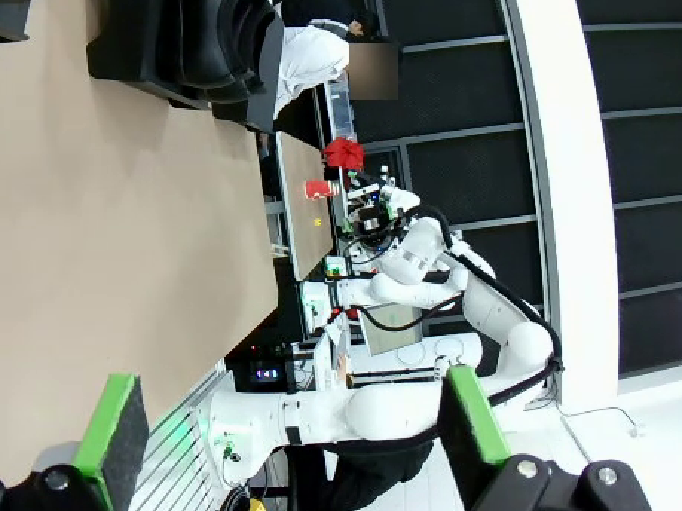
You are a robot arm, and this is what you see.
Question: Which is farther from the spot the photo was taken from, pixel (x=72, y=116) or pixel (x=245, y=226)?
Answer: pixel (x=245, y=226)

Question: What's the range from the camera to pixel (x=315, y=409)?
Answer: 1.03 meters

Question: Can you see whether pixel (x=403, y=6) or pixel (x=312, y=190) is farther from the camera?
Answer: pixel (x=403, y=6)

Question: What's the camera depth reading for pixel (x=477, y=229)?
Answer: 5.08 meters

